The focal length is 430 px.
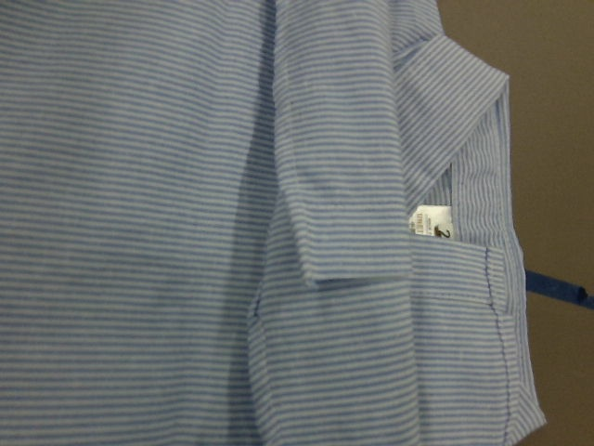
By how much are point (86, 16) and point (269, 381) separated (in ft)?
0.468

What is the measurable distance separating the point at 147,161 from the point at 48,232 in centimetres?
3.8

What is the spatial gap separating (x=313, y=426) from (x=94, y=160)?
0.114m

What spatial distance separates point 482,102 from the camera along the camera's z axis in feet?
0.659

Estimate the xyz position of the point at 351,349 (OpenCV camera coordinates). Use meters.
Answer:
(0.018, 0.043, 0.145)

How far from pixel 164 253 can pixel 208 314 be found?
0.026 m

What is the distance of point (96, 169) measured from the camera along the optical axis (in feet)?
0.470

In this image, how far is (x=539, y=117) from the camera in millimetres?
224

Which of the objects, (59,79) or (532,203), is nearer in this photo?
(59,79)

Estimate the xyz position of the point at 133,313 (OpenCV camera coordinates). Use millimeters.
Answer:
(-54, 30, 140)

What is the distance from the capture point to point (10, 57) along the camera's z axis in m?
0.141

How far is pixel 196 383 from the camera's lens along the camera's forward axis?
0.143 meters

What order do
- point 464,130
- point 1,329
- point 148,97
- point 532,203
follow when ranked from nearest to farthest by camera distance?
point 1,329 < point 148,97 < point 464,130 < point 532,203

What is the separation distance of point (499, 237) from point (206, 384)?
0.142 metres

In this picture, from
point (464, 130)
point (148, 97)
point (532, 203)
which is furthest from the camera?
point (532, 203)

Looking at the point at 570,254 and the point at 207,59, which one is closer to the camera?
the point at 207,59

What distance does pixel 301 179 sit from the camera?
15.5cm

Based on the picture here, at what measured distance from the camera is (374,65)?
166mm

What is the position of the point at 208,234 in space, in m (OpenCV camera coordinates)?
(-0.032, 0.005, 0.152)

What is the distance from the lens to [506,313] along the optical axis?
0.186 meters

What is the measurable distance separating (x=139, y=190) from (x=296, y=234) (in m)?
0.056

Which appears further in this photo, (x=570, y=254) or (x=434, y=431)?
(x=570, y=254)

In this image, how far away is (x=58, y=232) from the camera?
0.135 metres
